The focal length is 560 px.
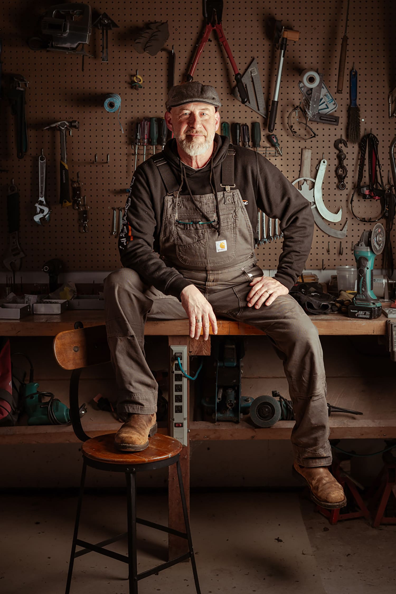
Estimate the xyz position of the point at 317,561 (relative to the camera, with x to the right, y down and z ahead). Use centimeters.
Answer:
(51, 112, 235)

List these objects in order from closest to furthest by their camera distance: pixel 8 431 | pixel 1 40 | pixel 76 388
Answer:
pixel 76 388
pixel 8 431
pixel 1 40

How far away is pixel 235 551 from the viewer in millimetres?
2436

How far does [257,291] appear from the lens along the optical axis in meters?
2.17

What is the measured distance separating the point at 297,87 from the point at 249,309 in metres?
1.38

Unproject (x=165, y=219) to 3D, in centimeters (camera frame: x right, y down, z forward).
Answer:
(-14, -32, 230)

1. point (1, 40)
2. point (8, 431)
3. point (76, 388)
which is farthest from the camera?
point (1, 40)

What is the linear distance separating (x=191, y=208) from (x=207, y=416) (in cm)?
97

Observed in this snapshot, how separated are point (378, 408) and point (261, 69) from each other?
181 centimetres

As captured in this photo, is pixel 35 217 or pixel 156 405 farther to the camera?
pixel 35 217

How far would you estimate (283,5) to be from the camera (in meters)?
2.89

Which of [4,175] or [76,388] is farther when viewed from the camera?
[4,175]

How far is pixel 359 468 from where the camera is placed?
9.83 feet

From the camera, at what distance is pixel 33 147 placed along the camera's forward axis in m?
2.95

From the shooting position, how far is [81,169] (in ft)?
9.71

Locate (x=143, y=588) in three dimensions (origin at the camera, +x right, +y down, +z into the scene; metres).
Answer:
(-0.22, 1.15, 2.19)

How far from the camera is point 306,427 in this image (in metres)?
2.05

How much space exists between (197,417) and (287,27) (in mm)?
2028

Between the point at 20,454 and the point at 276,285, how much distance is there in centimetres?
175

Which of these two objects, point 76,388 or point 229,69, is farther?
point 229,69

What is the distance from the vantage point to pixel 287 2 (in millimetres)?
2885

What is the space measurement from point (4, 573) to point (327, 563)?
1.34 m

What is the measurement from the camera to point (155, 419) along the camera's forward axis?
212 cm
